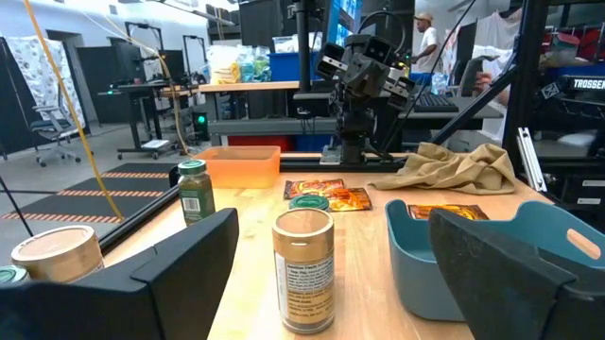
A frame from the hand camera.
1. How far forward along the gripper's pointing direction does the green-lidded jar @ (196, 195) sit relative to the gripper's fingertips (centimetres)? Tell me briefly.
Something like 35.9 cm.
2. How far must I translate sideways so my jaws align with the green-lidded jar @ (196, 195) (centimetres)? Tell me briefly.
Looks like 18.9 cm to the left.
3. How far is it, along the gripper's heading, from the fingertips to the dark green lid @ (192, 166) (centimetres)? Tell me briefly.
36.7 cm or so.
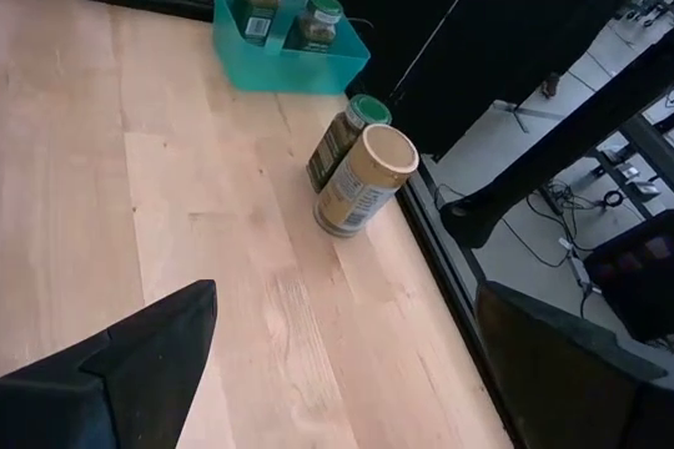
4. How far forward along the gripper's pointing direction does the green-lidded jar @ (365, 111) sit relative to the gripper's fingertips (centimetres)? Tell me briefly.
Something like 30.4 cm.
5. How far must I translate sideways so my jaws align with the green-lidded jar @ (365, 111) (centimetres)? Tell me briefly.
Looks like 4.3 cm to the right.
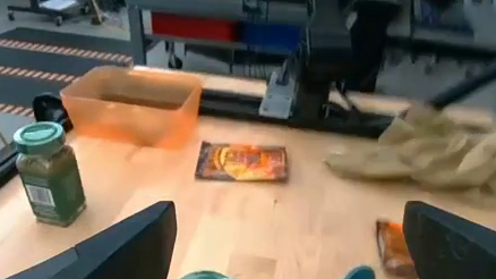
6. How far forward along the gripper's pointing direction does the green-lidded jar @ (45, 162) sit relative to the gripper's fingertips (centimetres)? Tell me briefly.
Something like 23.9 cm.
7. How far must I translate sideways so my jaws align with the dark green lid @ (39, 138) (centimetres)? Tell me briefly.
Looks like 22.0 cm to the left.
